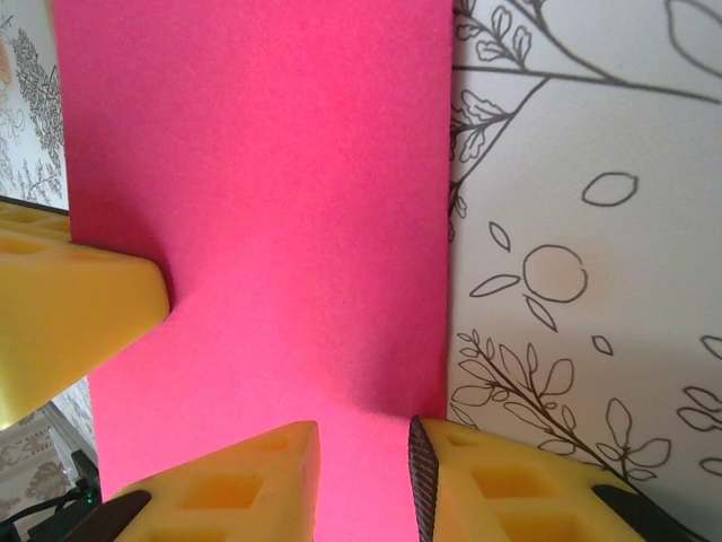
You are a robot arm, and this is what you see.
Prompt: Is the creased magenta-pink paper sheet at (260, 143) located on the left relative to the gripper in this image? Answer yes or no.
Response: yes

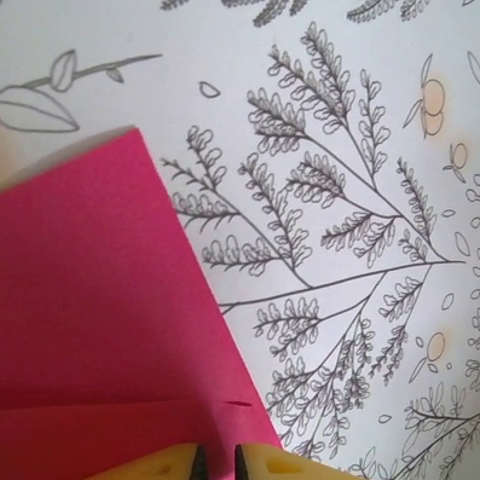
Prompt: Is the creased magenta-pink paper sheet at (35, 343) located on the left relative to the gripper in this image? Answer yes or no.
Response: yes

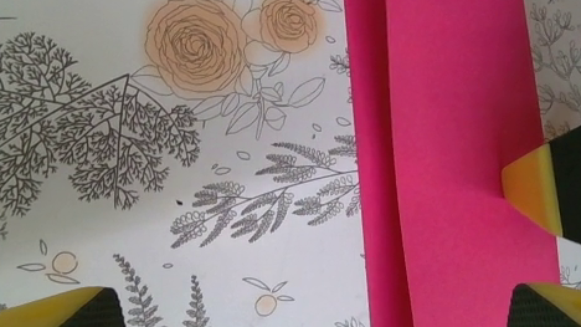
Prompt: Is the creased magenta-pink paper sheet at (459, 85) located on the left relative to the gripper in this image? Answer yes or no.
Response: no

